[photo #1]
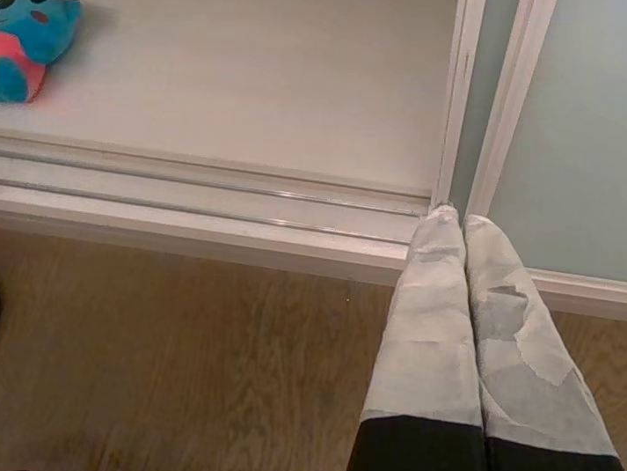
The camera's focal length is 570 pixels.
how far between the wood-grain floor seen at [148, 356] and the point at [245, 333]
roughly 12.3 centimeters
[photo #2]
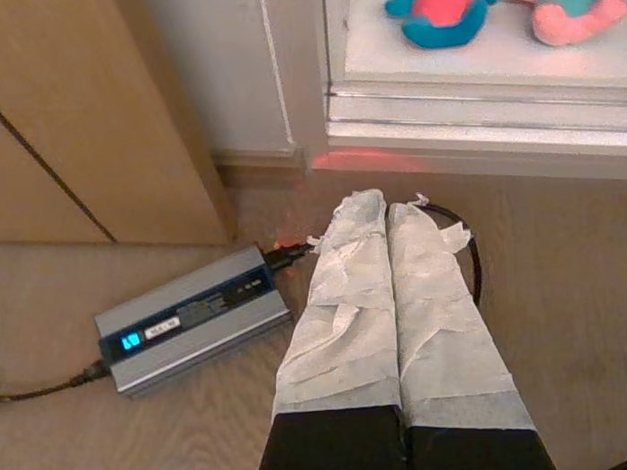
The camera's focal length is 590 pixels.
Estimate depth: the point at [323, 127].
roughly 77.1 centimeters
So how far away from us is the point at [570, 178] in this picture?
roughly 82.7 centimeters
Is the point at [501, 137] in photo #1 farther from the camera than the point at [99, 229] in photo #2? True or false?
false
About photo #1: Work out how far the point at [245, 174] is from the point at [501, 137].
roughly 40.2 centimeters
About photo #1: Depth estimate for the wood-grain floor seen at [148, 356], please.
roughly 76.3 centimeters
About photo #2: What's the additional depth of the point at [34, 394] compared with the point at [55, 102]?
roughly 22.3 centimeters
